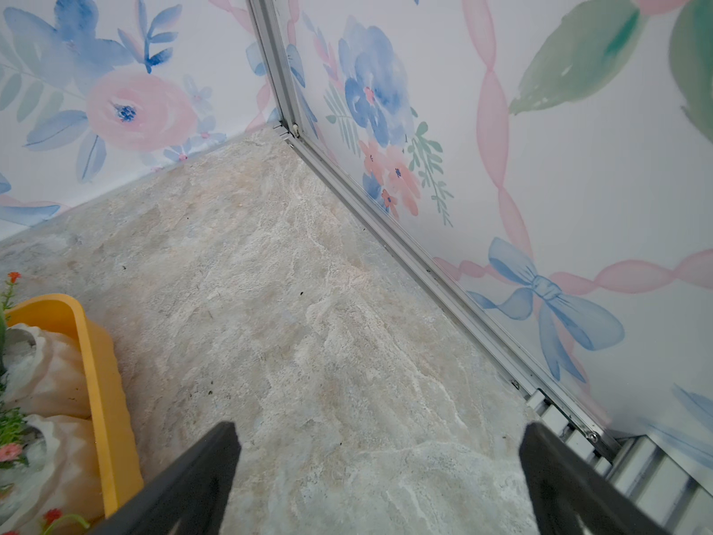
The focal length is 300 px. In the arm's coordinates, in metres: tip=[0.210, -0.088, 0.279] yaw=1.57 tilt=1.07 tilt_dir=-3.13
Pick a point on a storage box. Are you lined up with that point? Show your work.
Storage box: pixel (103, 384)
Going straight down, the gripper lands at: (390, 476)
Offset right in the picture ≈ -0.289 m
Offset up in the picture ≈ 0.066 m
Picture right, in the arm's axes = (cos(yaw), sin(yaw)) = (cos(1.57), sin(1.57)) = (0.001, 1.000)
Picture up, in the arm's axes = (-sin(yaw), cos(yaw)) = (-1.000, 0.001)
Move = offset right · picture right + offset up · picture up = -0.289 · (0.001, 1.000) + 0.066 · (-1.000, 0.001) = (-0.066, -0.289) m
Goal = tip + move = (0.210, -0.088) + (-0.066, -0.289) = (0.144, -0.377) m
Distance to move = √((-0.066)² + (-0.289)²) = 0.296 m
Lined up (within 0.02 m)? 0.296 ≥ 0.02, so no
